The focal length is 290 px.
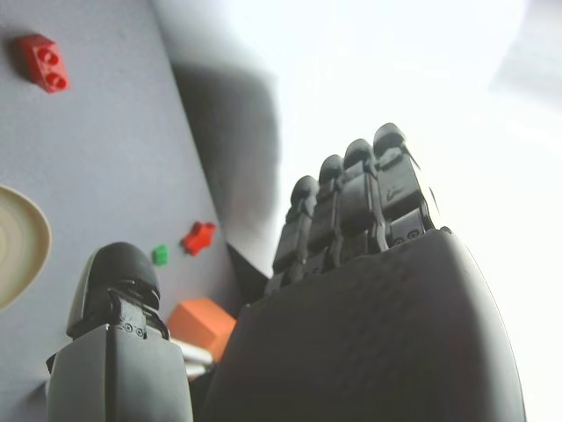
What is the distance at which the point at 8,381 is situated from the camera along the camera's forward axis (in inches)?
12.39

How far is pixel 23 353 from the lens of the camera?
31.4 cm

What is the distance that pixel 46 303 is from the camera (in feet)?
1.011

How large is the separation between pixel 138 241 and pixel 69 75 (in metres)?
0.217

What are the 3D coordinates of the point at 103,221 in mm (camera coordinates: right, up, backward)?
(-215, 4, -314)

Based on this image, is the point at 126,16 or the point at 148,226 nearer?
the point at 126,16

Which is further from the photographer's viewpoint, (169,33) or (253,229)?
(253,229)

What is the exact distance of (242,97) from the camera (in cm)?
31.9

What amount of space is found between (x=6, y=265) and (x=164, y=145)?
18.3 cm

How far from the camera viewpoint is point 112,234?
336 millimetres

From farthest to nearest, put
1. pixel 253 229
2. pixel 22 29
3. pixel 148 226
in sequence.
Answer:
pixel 253 229
pixel 148 226
pixel 22 29

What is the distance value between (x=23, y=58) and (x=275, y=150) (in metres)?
0.234

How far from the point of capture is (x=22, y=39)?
0.178 meters

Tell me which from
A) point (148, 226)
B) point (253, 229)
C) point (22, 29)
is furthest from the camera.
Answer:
point (253, 229)

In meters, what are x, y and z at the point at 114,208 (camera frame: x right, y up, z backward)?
(-0.206, 0.017, -0.319)

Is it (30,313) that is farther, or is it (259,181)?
(259,181)

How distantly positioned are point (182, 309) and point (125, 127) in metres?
0.395

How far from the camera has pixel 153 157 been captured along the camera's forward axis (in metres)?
0.326

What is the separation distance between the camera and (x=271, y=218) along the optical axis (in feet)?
1.598

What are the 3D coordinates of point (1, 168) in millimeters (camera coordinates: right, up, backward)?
(-221, 42, -208)

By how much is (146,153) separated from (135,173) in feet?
0.083

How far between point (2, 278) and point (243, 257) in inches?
19.95

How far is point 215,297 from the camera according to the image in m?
0.718
